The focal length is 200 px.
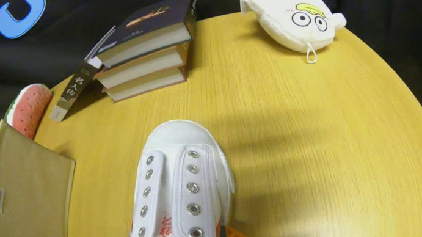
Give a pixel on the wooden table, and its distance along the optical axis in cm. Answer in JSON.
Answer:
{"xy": [340, 167], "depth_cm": 18.3}

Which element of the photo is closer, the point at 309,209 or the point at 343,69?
the point at 309,209

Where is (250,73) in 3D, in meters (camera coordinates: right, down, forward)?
(0.064, -0.086, 0.318)

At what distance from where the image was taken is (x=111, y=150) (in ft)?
1.018

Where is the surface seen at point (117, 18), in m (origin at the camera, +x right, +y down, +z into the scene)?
(-0.325, -0.421, 0.573)

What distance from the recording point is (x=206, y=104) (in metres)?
0.301

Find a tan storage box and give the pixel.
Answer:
[25,210]

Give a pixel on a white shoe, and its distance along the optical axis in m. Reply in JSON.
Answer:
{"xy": [180, 191], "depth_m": 0.125}

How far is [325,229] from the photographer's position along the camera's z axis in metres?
0.145

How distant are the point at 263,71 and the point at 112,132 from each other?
287 mm

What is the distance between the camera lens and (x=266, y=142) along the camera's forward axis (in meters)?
0.232

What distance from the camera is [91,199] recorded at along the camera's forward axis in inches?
10.37

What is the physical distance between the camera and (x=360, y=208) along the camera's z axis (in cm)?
14.4

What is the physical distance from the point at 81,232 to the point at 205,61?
16.50 inches

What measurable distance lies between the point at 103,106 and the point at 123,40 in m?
0.187

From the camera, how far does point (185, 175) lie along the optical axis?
0.449 feet

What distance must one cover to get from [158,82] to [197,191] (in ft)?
0.888

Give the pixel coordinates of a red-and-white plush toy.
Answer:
[29, 109]

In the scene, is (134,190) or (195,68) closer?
(134,190)

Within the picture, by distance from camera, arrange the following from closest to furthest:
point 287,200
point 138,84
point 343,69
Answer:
point 287,200
point 343,69
point 138,84

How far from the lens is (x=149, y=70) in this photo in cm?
32.4
